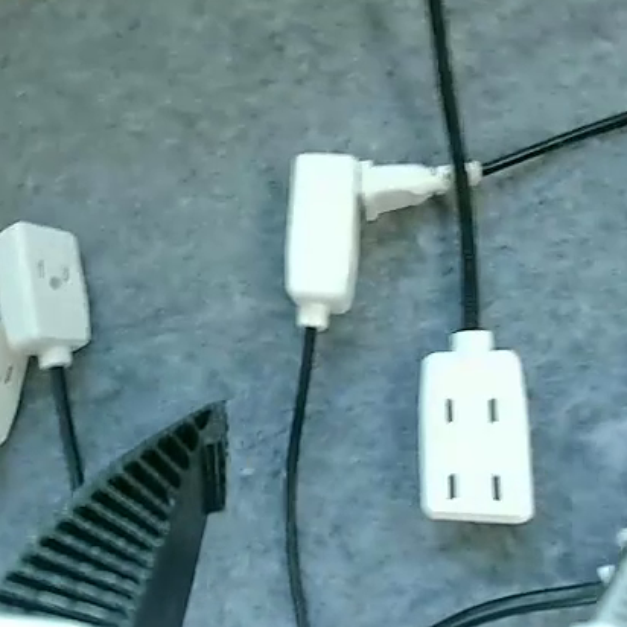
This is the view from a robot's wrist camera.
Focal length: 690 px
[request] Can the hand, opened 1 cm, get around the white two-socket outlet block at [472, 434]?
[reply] no
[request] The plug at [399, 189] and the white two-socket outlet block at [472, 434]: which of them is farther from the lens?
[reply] plug
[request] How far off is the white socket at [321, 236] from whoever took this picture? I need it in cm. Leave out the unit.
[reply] 24.4
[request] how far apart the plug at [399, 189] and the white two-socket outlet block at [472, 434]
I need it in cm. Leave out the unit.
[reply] 9.4
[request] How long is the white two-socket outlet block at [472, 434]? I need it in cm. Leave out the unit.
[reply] 6.0
